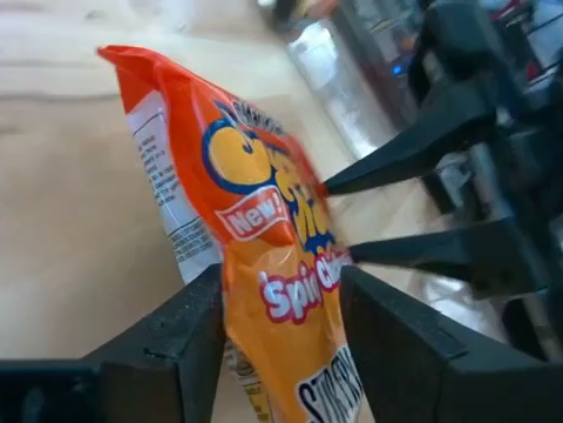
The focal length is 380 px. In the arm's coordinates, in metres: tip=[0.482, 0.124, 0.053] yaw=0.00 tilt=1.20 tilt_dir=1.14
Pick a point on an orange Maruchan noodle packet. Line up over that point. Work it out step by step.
Orange Maruchan noodle packet: pixel (241, 170)
Where the gripper would land: (173, 328)
Error right in the picture ≈ -0.030 m (measured parallel to the ground, though from here the point appears right of the landing spot)
Error up in the picture ≈ 0.015 m
Picture right, in the arm's axes = (cos(yaw), sin(yaw)) = (cos(0.00), sin(0.00)) = (1.000, 0.000)
Picture up, in the arm's axes = (-sin(yaw), cos(yaw)) = (0.000, 1.000)
Move = error right · picture right + error up · picture up = -0.030 · (1.000, 0.000) + 0.015 · (0.000, 1.000) = (-0.030, 0.015) m
New position = tip + move = (0.482, 0.124) + (-0.030, 0.015) = (0.452, 0.139) m
Length of the move = √((-0.030)² + 0.015²) = 0.034 m
Already lined up (within 0.02 m)? 0.034 ≥ 0.02, so no
